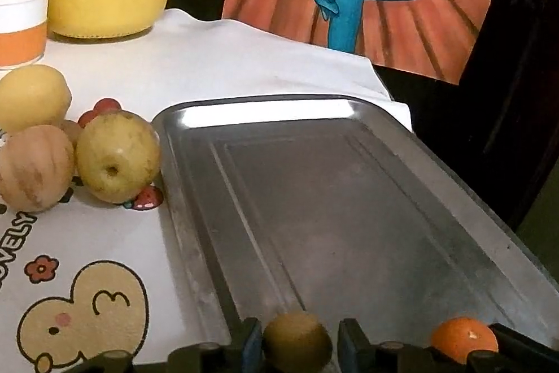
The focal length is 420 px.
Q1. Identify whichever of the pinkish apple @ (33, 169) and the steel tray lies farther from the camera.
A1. The steel tray sits farther back.

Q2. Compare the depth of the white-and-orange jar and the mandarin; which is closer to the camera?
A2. The mandarin is closest.

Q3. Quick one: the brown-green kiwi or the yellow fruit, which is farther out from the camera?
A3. It would be the yellow fruit.

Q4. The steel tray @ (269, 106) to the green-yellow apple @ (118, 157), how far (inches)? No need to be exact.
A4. Around 7 in.

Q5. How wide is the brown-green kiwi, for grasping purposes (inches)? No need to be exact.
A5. My estimate is 1 in.

